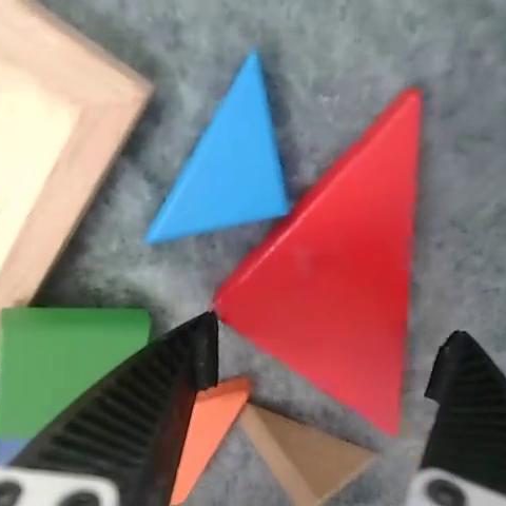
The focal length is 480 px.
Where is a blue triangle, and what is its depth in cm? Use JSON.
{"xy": [221, 170], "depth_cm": 10.1}
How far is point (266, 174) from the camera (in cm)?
10.1
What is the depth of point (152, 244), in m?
0.117
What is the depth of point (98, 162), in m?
0.100
